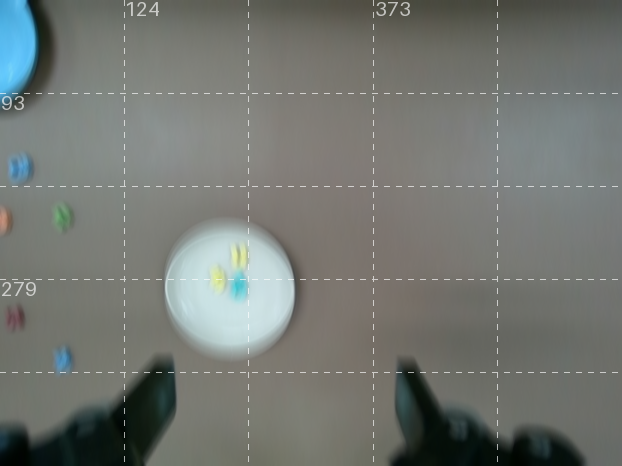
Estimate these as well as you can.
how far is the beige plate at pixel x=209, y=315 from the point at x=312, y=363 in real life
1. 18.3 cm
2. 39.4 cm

1.

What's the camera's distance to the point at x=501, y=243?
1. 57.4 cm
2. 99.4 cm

1.

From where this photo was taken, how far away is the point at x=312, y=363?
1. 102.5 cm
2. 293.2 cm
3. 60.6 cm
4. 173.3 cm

3.

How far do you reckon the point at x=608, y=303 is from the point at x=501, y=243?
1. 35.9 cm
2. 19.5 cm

2.

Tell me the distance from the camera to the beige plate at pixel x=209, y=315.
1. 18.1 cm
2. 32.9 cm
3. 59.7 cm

3.

